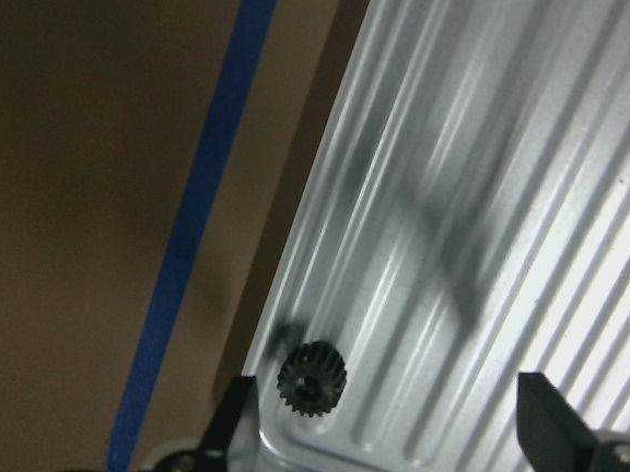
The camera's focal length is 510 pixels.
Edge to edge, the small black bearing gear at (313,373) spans 2.1 centimeters.
